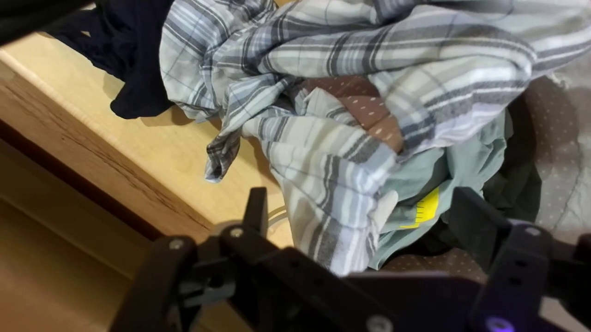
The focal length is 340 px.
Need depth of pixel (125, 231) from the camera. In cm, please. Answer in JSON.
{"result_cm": 93.1}
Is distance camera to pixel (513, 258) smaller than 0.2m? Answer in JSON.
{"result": true}
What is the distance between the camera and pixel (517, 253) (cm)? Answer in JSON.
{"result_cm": 9.5}
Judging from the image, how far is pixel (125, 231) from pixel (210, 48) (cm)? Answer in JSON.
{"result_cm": 67.9}
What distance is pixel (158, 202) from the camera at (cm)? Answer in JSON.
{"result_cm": 108.1}
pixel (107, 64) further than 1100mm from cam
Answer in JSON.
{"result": false}
